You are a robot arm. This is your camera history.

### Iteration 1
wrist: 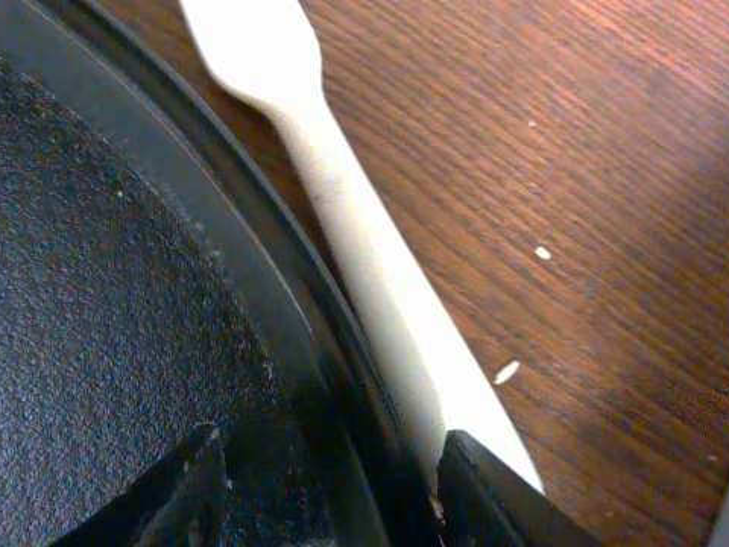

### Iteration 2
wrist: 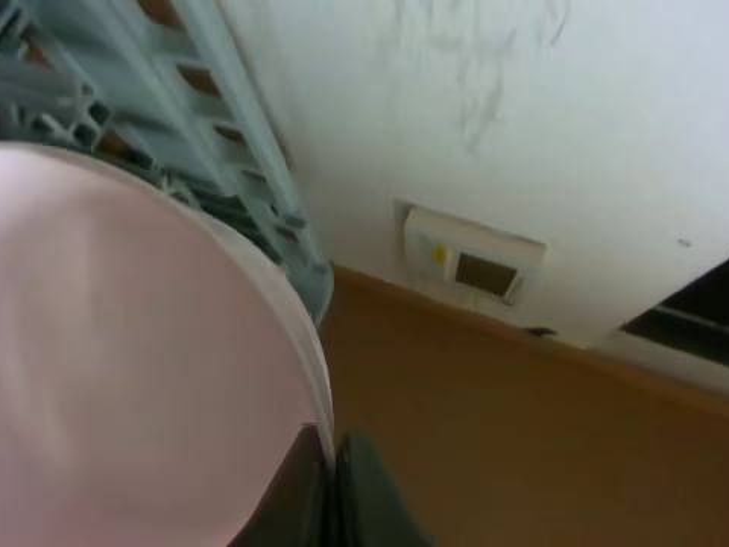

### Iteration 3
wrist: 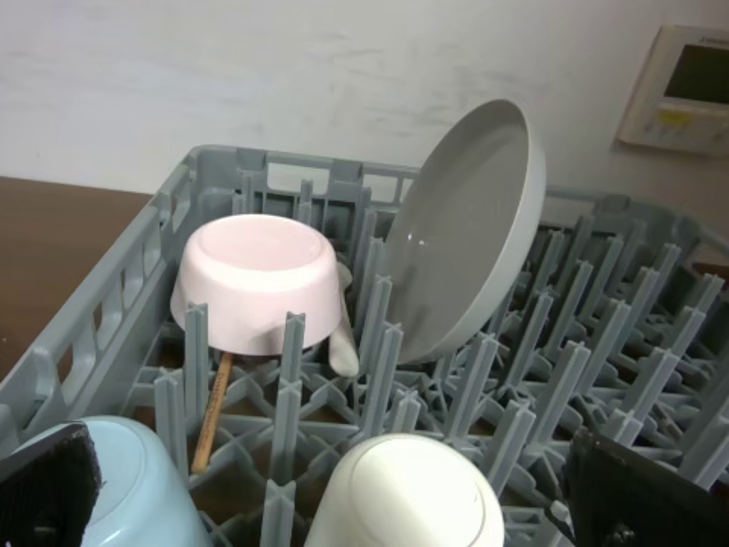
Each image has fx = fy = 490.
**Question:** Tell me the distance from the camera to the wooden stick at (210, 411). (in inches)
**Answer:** Approximately 11.2 inches

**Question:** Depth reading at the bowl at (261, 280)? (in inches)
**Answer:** Approximately 11.7 inches

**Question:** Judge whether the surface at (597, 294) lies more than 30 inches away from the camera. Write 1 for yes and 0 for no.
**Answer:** 0

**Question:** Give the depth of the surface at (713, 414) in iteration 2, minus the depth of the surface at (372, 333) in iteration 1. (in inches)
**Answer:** 19.5 inches

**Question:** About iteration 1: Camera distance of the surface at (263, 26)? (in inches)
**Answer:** Approximately 4.5 inches

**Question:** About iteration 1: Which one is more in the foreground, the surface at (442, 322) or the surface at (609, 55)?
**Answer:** The surface at (442, 322)

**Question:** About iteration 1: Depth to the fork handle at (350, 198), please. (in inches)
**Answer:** Approximately 4.3 inches

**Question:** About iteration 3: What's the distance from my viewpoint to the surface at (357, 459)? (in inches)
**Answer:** Approximately 6.8 inches

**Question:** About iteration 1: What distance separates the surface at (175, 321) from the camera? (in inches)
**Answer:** Approximately 3.8 inches

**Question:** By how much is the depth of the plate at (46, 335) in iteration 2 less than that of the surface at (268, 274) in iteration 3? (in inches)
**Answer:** 6.8 inches

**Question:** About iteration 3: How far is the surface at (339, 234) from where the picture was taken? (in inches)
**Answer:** Approximately 20.0 inches

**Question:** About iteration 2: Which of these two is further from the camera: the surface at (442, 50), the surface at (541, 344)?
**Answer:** The surface at (541, 344)

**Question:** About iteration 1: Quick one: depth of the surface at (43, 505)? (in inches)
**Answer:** Approximately 3.6 inches

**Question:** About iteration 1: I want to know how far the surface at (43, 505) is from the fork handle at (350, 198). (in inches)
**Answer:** Approximately 3.4 inches

